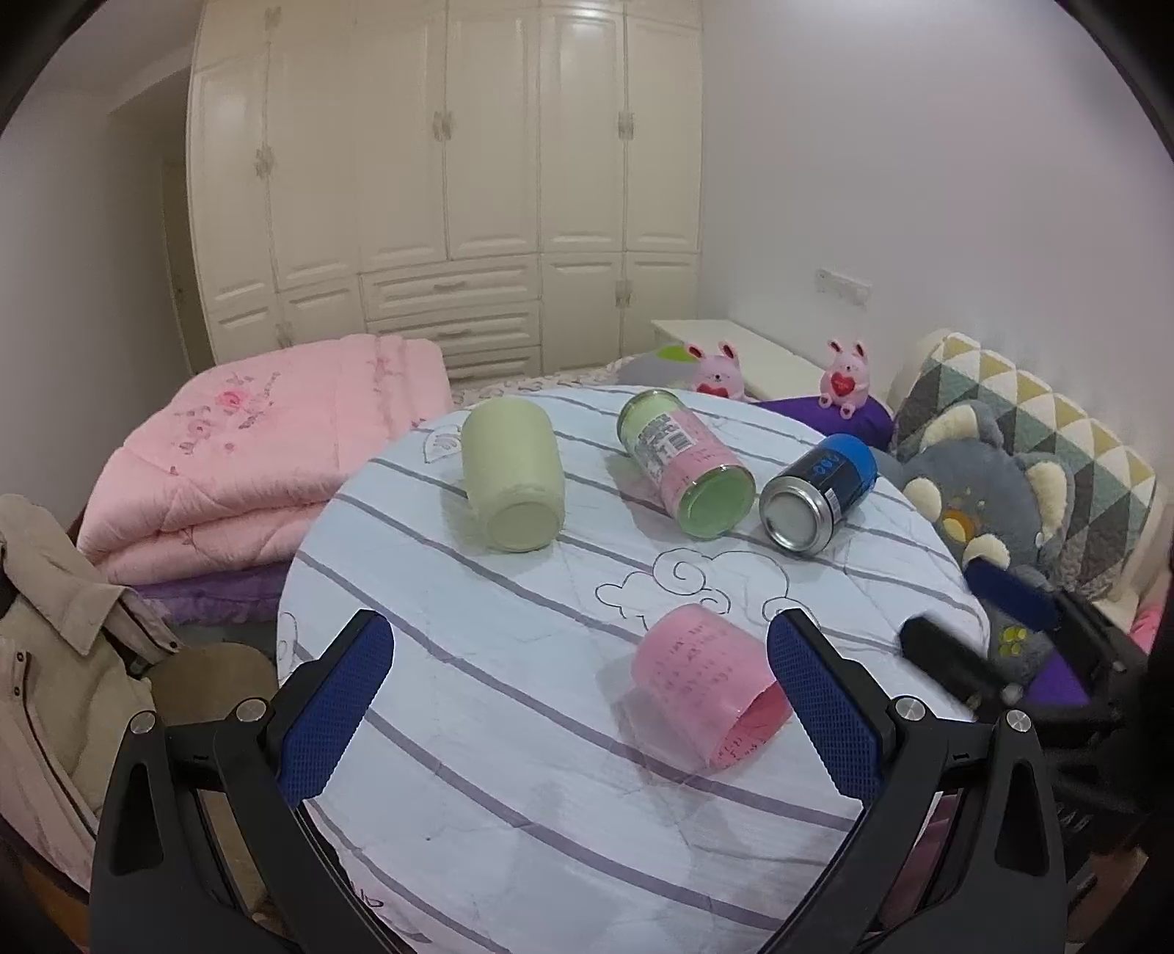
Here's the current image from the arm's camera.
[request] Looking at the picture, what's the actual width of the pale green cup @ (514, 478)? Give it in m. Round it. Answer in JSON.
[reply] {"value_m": 0.07}
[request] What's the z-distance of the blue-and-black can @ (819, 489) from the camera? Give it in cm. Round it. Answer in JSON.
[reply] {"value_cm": 28}
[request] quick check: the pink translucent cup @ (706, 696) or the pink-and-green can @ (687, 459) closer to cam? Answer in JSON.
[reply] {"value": "pink translucent cup"}
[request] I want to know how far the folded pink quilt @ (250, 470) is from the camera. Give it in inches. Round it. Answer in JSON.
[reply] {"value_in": 27}
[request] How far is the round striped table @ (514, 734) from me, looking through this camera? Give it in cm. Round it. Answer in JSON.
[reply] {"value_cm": 20}
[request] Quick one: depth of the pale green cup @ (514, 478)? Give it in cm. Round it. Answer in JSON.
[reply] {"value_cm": 30}
